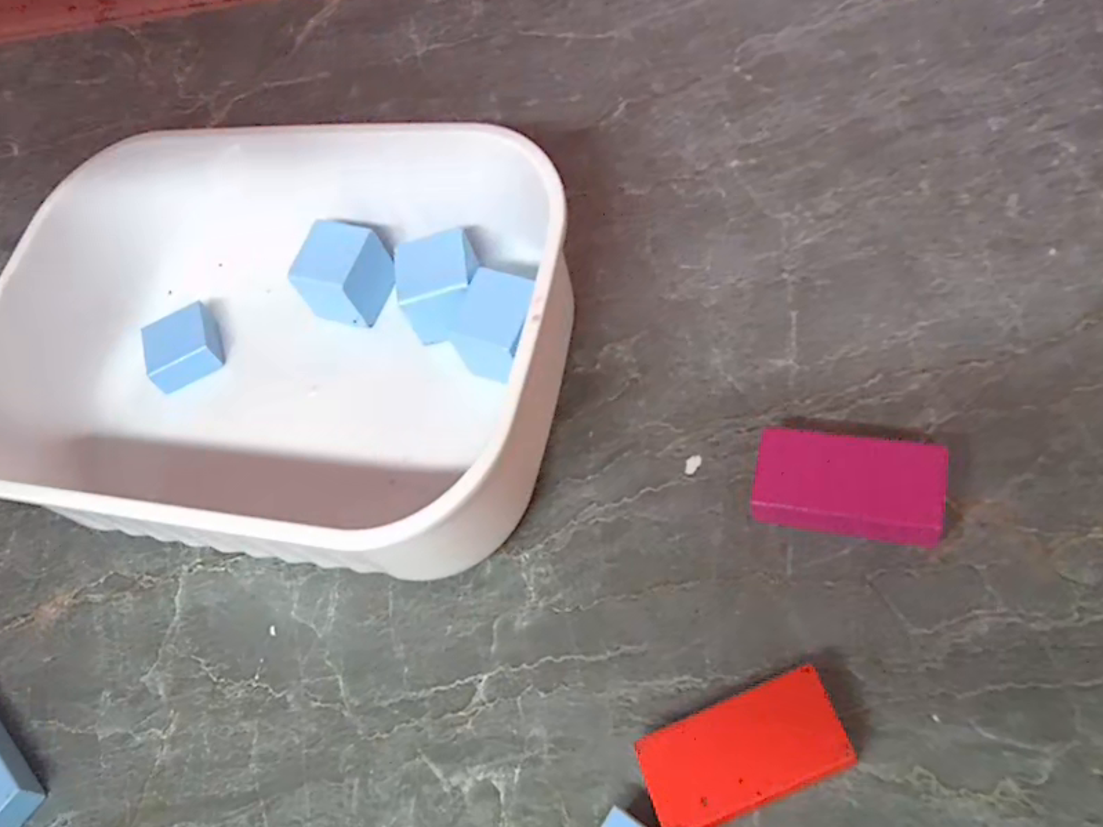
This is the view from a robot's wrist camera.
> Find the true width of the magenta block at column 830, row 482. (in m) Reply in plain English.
Edge to edge, the magenta block at column 830, row 482 spans 0.032 meters.
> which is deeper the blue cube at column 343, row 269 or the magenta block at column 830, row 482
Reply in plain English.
Seen from the camera, of the blue cube at column 343, row 269 and the magenta block at column 830, row 482 the further one is the blue cube.
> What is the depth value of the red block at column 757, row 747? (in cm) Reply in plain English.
The camera sees the red block at column 757, row 747 at a depth of 27.8 centimeters.
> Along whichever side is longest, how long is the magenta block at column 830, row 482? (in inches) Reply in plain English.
The longest visible dimension of the magenta block at column 830, row 482 is 2.4 inches.
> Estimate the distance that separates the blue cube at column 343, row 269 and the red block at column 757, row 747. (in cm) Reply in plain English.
The distance separating the blue cube at column 343, row 269 and the red block at column 757, row 747 is roughly 23.8 centimeters.
